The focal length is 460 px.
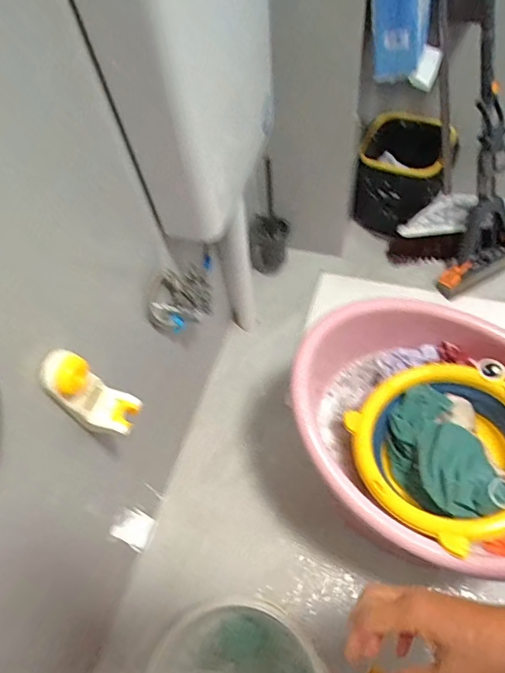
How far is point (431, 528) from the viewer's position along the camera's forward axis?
67.5 centimetres

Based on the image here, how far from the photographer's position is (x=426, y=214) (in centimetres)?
120.2

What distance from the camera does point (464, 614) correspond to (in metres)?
0.333

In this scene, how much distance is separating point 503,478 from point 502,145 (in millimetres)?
725

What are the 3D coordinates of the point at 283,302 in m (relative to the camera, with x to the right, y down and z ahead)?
(0.084, -0.093, 1.271)

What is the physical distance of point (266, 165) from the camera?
42.74 inches

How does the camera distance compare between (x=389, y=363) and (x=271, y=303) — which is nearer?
(x=389, y=363)

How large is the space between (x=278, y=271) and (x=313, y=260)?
103 millimetres

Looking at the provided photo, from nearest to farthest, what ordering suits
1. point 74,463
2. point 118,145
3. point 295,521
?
point 118,145, point 74,463, point 295,521

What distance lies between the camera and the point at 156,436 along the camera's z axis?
1025 millimetres

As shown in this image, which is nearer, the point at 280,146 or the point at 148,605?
the point at 148,605

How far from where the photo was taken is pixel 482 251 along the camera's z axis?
1208mm

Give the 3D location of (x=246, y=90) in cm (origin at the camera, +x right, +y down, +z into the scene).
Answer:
(-1.0, -43.3, 81.4)

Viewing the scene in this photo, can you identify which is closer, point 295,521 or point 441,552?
point 441,552

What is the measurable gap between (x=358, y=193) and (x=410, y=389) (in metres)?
0.633

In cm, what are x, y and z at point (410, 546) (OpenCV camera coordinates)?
(22.8, 30.4, 66.9)

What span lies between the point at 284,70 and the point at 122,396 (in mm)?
823

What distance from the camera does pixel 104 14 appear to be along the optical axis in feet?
1.607

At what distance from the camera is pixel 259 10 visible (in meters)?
0.727

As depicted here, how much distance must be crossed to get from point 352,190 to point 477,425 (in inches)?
27.95

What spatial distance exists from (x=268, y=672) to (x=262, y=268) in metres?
0.917

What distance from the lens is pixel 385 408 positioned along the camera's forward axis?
817 mm

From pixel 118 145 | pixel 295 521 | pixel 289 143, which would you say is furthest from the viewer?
pixel 289 143
